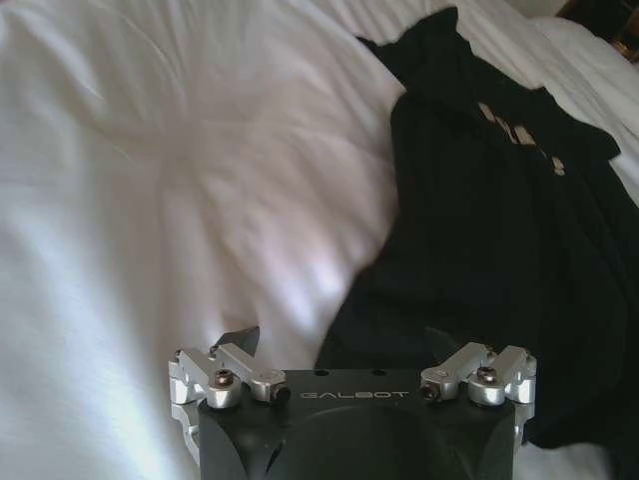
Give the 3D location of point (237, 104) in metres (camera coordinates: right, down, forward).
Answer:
(-0.070, -0.118, 0.330)

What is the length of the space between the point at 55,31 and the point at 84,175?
0.10m

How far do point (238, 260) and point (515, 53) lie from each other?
2.949 ft

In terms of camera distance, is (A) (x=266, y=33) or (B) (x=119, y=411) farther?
(A) (x=266, y=33)

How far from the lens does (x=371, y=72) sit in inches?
16.96

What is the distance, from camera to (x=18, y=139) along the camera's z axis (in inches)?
6.97

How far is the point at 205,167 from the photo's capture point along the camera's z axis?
274 millimetres

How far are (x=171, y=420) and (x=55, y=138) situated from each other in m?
0.14

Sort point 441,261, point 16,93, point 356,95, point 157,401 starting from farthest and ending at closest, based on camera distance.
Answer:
point 356,95 → point 441,261 → point 16,93 → point 157,401

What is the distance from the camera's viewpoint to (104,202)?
0.19 meters

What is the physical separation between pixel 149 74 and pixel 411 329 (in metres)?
0.24

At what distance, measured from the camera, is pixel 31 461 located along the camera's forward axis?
5.34 inches

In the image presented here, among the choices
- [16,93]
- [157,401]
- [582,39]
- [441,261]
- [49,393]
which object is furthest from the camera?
[582,39]

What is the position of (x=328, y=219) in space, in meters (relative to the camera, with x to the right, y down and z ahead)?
(0.006, -0.018, 0.278)

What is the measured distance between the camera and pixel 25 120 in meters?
0.18

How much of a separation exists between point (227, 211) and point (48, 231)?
107mm

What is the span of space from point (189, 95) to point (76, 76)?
10.4 cm

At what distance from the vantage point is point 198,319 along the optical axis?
20.7cm

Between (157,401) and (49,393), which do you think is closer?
(49,393)

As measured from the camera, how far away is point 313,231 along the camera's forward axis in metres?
0.27

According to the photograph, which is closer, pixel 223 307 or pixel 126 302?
pixel 126 302

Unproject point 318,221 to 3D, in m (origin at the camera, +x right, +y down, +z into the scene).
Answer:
(-0.002, -0.017, 0.273)

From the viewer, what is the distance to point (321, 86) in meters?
0.36
